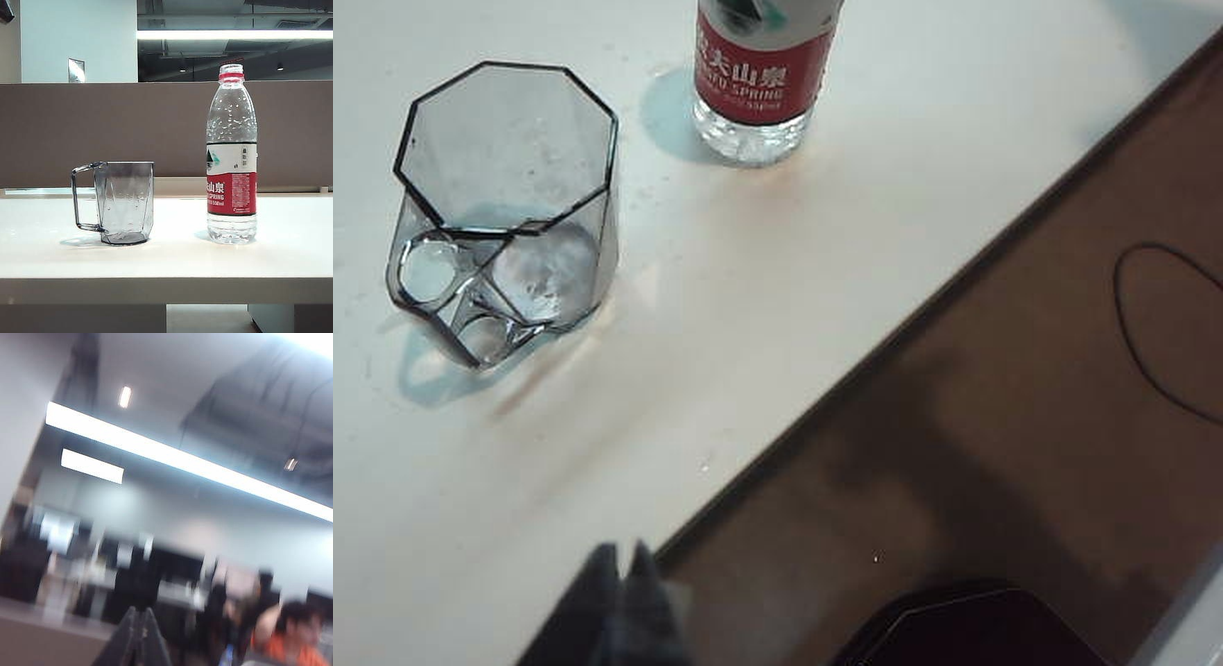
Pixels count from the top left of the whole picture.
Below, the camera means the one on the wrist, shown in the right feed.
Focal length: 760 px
Edge to edge, the mug seen at (505, 215) spans 8.1 cm.
At its longest, the mug seen at (505, 215) measures roughly 13.4 cm.
Seen from the camera, the bottle seen at (771, 17) lies at a depth of 32.1 cm.
In this image, the depth of the mug seen at (505, 215) is roughly 38.0 cm.
